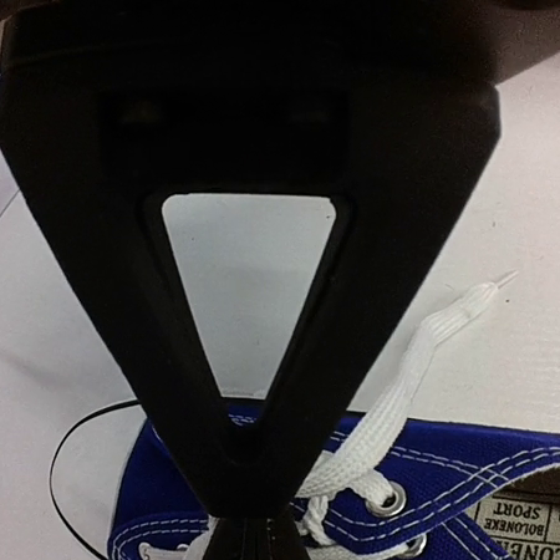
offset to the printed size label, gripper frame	9.6cm to the right, 2.6cm down and 0.8cm back
